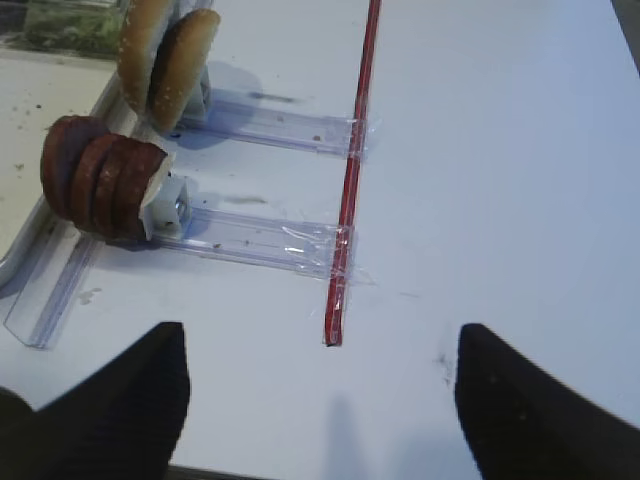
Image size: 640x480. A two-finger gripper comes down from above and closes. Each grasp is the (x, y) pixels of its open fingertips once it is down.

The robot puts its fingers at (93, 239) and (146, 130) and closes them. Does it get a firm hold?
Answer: Yes

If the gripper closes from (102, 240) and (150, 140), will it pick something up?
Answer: Yes

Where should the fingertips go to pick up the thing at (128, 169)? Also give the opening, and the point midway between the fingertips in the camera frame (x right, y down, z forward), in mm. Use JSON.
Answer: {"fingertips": [[33, 191], [186, 159]], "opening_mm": 88, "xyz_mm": [-127, -30, 298]}

